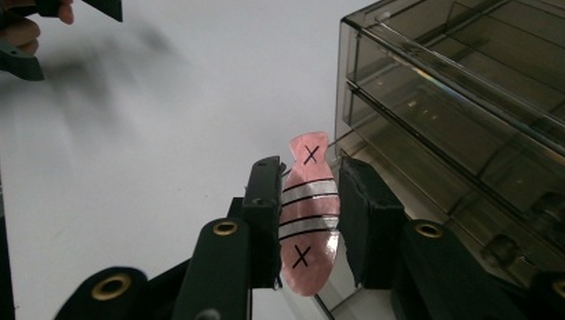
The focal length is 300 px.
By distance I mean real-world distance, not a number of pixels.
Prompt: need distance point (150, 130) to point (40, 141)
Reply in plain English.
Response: The distance separating point (150, 130) and point (40, 141) is roughly 10.8 centimeters.

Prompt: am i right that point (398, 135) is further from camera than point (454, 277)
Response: Yes.

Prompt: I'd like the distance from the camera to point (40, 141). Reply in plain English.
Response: Point (40, 141) has a depth from the camera of 26.7 centimeters.

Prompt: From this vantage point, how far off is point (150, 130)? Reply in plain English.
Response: The range from the camera to point (150, 130) is 25.6 centimeters.

